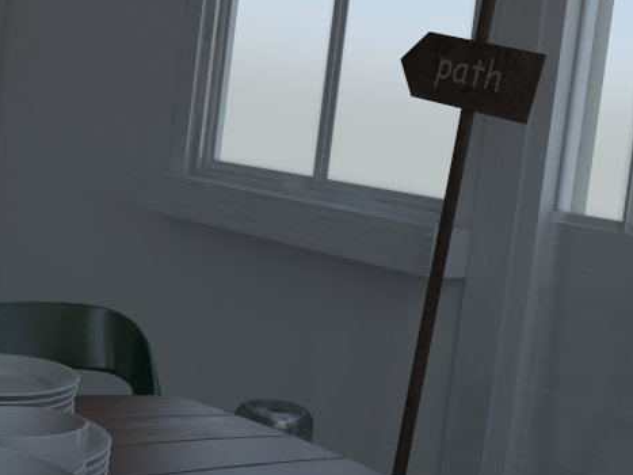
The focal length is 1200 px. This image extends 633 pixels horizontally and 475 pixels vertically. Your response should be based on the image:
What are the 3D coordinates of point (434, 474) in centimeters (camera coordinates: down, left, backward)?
(66, -33, -335)

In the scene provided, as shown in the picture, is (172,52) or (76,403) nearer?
(76,403)

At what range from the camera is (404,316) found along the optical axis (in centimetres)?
346

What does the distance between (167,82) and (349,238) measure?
132 cm

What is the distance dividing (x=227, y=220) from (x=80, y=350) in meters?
1.17

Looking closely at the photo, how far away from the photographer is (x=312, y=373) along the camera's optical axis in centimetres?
375

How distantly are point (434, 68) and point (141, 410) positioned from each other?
1366 millimetres

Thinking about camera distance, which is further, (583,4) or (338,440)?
(338,440)

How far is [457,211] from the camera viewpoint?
130 inches

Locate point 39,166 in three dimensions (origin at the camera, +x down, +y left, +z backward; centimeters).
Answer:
(-30, 115, -510)

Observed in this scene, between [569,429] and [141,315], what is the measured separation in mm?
1934

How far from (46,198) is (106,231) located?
49 cm

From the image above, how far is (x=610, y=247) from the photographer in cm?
298

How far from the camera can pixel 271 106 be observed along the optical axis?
4047mm

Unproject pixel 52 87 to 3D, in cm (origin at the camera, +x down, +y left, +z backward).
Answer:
(-62, 109, -504)

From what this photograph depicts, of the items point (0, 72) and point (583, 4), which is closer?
point (583, 4)

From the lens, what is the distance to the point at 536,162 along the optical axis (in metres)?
3.11

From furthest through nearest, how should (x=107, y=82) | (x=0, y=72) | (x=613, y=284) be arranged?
(x=0, y=72), (x=107, y=82), (x=613, y=284)

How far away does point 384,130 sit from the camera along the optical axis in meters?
3.63

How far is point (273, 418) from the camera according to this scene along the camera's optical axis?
3.05m

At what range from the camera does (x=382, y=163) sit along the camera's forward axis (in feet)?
11.9

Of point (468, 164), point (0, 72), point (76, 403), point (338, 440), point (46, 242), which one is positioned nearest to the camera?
point (76, 403)

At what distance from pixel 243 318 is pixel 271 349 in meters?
0.18
